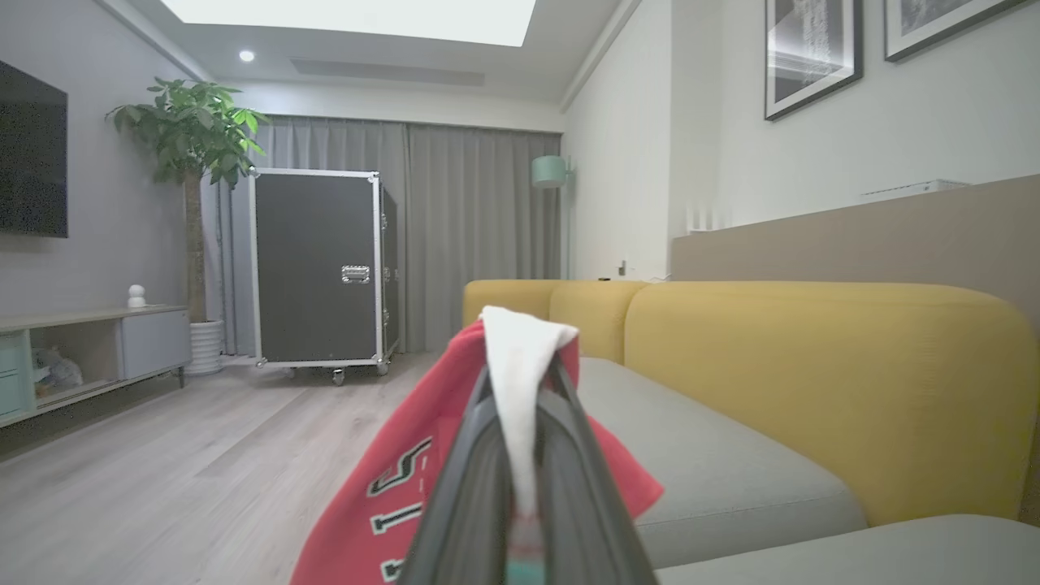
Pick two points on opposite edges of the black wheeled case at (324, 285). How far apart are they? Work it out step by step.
Physical span ≈ 115.7 cm
Opposite edges: (322, 170), (327, 368)
Span in pixels = √((327 - 322)² + (368 - 170)²) = 198 px
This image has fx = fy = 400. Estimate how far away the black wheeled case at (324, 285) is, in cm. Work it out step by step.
Distance = focal length · physical span / span in pixels = 400 · 115.7 / 198 = 233.7 cm
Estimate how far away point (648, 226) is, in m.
2.064
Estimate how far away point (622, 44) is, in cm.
236.2
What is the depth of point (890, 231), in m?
0.935
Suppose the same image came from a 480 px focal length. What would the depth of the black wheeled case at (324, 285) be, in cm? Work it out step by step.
Distance = focal length · physical span / span in pixels = 480 · 115.7 / 198 = 280.5 cm
